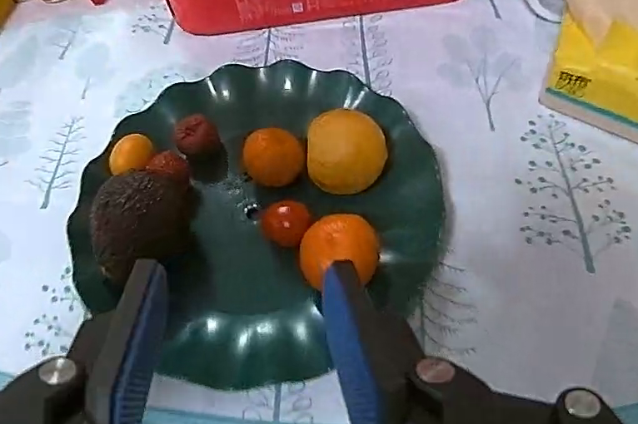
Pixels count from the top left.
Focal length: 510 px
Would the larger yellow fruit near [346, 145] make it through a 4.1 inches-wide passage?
yes
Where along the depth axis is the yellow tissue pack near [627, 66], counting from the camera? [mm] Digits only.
280
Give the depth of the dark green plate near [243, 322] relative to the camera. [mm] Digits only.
283
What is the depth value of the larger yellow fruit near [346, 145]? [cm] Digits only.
30.0
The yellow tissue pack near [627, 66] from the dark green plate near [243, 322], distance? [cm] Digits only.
31.2
